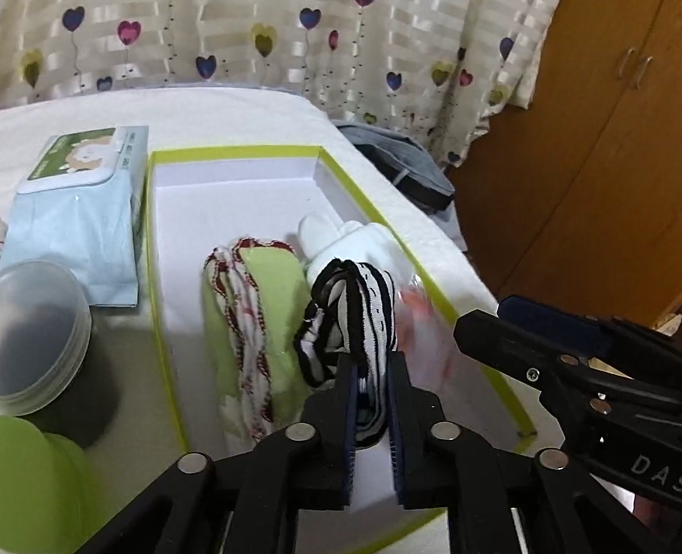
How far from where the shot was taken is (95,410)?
0.430ft

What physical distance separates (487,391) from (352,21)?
80.5cm

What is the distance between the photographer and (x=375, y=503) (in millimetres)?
138

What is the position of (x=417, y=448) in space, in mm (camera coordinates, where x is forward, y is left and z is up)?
(74, -17, -40)

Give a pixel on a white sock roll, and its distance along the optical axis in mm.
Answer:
(348,238), 194 mm

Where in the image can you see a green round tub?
(24, 483)

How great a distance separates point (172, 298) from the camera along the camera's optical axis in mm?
188

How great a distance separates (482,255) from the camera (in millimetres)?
1030

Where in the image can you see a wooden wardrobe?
[656, 56]

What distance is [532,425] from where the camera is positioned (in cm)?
14.8

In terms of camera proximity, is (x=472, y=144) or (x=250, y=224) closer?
(x=250, y=224)

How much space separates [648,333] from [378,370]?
5.37 inches

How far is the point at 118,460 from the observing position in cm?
12.0

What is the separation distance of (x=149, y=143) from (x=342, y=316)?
304 mm

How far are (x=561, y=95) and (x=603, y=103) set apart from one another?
0.411 ft

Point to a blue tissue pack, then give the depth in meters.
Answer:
(81, 227), 0.139 meters

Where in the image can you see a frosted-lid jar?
(24, 329)

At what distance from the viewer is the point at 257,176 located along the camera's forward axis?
289mm

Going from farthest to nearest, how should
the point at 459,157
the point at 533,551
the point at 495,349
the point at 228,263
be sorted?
the point at 459,157 > the point at 228,263 > the point at 495,349 > the point at 533,551

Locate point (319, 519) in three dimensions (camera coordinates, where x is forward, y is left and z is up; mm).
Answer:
(128, 12, -107)

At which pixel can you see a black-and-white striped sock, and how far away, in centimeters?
(354,306), 12.4 centimeters

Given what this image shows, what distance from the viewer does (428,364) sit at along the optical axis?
0.172 metres

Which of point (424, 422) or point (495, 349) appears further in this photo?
point (495, 349)
